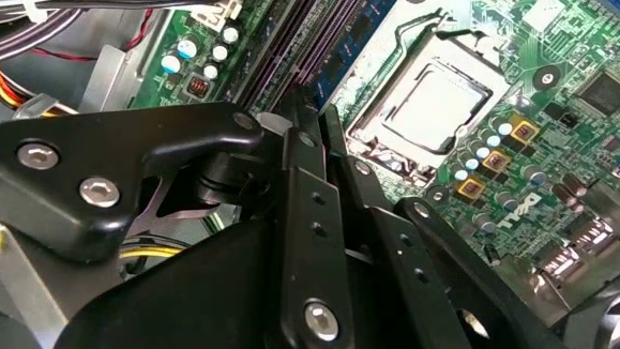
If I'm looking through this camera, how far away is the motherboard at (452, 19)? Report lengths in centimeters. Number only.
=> 17.3
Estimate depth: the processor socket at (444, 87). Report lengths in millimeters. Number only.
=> 184
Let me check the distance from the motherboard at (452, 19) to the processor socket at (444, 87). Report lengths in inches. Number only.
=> 1.1
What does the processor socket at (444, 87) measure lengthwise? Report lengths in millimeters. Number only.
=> 71
